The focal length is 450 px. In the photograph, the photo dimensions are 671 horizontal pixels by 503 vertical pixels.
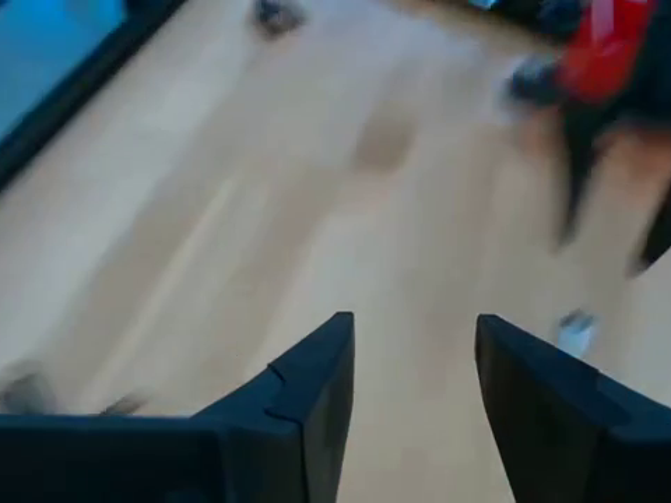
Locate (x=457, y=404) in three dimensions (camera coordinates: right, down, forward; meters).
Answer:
(0.090, 0.112, 0.326)

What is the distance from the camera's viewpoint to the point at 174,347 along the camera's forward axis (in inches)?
12.80

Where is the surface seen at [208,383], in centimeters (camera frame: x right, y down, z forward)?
(-8.7, 9.1, 31.6)

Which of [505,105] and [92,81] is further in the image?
[505,105]

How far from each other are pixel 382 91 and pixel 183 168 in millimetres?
215

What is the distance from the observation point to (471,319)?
1.178ft

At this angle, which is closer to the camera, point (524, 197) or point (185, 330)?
point (185, 330)

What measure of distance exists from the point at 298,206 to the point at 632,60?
256 millimetres

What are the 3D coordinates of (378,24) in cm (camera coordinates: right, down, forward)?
(5.0, -26.1, 52.0)

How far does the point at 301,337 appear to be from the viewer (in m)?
0.34

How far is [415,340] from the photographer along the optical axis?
346 millimetres

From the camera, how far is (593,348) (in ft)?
1.17

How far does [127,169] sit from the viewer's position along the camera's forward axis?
391 millimetres

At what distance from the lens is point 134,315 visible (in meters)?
0.33

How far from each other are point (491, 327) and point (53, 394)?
312 millimetres

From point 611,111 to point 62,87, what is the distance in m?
0.43

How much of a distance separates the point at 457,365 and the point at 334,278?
116 mm

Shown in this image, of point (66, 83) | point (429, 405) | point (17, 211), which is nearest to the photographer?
point (429, 405)

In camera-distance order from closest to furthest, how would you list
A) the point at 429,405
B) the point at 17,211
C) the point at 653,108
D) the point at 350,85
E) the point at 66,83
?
1. the point at 653,108
2. the point at 429,405
3. the point at 17,211
4. the point at 66,83
5. the point at 350,85

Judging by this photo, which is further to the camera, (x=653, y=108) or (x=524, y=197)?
(x=524, y=197)

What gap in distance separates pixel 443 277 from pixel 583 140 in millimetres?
159

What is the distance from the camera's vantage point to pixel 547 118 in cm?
47.9

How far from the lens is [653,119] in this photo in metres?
0.24
